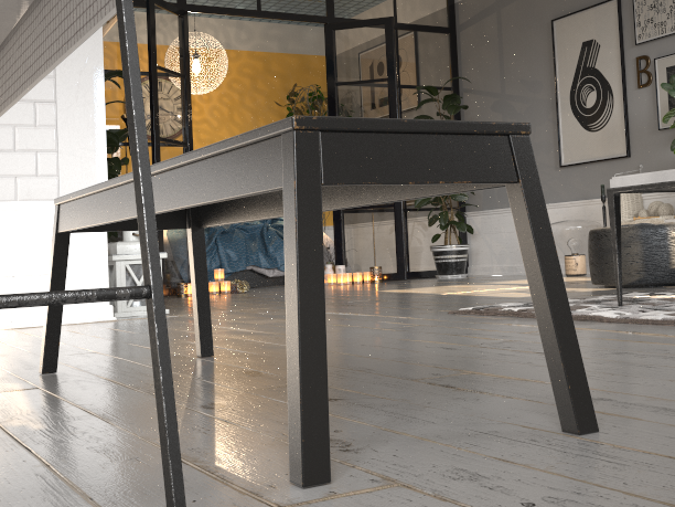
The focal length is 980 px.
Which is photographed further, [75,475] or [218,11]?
[218,11]

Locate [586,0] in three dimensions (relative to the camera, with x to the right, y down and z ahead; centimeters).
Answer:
(198, -202, 757)

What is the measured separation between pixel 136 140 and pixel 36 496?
1.60ft

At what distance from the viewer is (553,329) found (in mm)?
1393

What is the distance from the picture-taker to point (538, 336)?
2.87 meters

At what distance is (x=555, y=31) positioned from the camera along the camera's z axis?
7.90 m

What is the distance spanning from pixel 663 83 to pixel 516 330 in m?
3.83

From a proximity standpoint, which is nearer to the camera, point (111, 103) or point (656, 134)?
point (656, 134)

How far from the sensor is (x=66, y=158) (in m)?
4.87

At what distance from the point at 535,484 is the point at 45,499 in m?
0.58

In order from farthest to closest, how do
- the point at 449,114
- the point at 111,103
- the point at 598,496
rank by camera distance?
the point at 449,114 > the point at 111,103 > the point at 598,496

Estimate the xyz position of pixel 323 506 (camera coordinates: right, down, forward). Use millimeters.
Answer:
(-14, 278, 1099)

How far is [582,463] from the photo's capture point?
1208 millimetres

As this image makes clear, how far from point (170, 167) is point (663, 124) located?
5845 mm

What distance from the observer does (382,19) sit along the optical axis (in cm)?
847

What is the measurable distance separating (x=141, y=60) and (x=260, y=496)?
714 cm

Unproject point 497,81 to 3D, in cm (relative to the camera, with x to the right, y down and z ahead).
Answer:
(145, -156, 870)

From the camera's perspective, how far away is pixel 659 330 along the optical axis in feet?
9.13

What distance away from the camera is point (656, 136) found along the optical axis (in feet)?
22.9

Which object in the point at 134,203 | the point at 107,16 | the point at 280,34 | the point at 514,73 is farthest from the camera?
the point at 280,34

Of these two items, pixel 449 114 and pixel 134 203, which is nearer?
pixel 134 203

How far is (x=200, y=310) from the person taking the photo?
2.81 m

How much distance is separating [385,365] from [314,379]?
119cm
